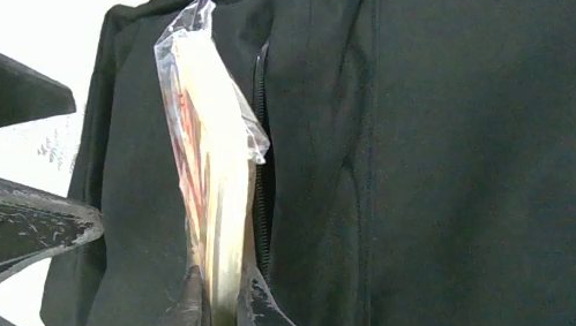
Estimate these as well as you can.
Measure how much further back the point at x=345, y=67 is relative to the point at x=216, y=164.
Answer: The depth of the point at x=345, y=67 exceeds that of the point at x=216, y=164 by 0.180 meters.
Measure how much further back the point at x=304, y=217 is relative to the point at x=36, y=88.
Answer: The depth of the point at x=304, y=217 exceeds that of the point at x=36, y=88 by 0.037 meters.
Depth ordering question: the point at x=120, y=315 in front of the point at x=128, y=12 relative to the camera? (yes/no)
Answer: Yes.
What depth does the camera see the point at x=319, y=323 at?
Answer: The camera's distance to the point at x=319, y=323 comes out to 0.246 meters.
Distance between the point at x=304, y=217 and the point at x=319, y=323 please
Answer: distance from the point at x=304, y=217 to the point at x=319, y=323 is roughly 0.055 meters
